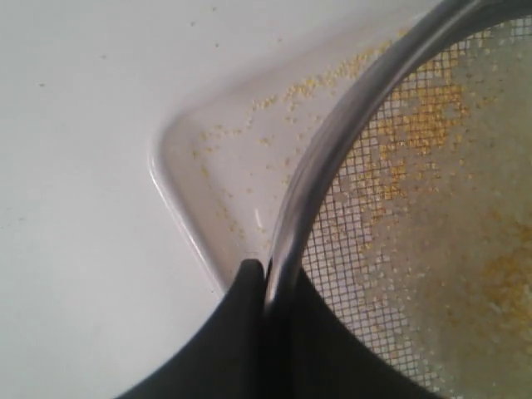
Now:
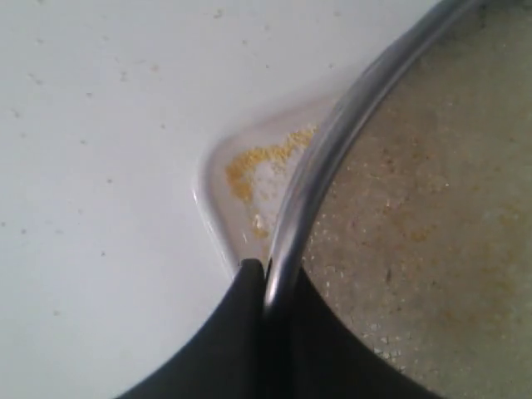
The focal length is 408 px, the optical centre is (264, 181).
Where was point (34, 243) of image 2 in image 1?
[13, 234]
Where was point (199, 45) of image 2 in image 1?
[160, 30]
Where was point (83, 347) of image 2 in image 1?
[69, 332]
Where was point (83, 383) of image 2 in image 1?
[72, 367]
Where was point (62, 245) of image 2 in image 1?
[41, 234]
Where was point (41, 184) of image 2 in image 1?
[16, 175]
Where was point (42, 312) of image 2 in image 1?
[27, 300]
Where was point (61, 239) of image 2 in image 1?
[40, 228]
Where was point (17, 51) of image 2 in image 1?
out of view
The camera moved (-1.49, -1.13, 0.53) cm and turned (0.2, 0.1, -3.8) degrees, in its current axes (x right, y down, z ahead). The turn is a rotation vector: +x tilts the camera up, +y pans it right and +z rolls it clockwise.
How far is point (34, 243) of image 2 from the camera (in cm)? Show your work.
In image 1: (13, 234)
Lens distortion: small
Without the rotation = (13, 234) rotated by (-0.2, -0.1, 3.8) degrees = (9, 219)
Disparity in x = 9 - 34 = -25 px
Pixels from centre = 9 - 264 = -255 px
Depth = (focal length * move right - pixels from centre * move ahead) / disparity = (408 * (-1.49) - (-255) * 0.53) / (-25) = (-607.92 - (-135.15)) / (-25) = -472.77 / (-25) = 18.9 cm
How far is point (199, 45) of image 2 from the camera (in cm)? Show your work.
In image 1: (160, 30)
Lens distortion: small
Without the rotation = (160, 30) rotated by (-0.2, -0.1, 3.8) degrees = (170, 25)
Disparity in x = 170 - 199 = -29 px
Pixels from centre = 170 - 264 = -94 px
Depth = (focal length * move right - pixels from centre * move ahead) / disparity = (408 * (-1.49) - (-94) * 0.53) / (-29) = (-607.92 - (-49.82)) / (-29) = -558.1 / (-29) = 19.2 cm
